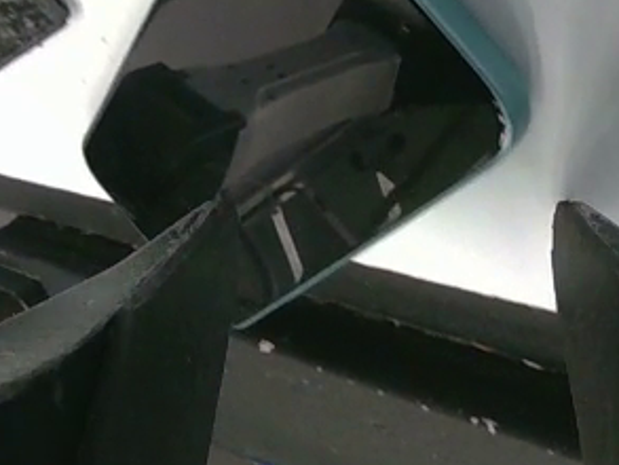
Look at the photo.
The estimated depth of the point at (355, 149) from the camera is 16 cm.
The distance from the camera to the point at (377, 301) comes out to 22 cm.
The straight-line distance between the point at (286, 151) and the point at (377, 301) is 6 cm.
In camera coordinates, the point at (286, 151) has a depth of 18 cm.
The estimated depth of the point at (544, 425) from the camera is 19 cm.
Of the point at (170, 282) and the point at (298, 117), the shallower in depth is the point at (170, 282).
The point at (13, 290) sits 36 cm from the camera.
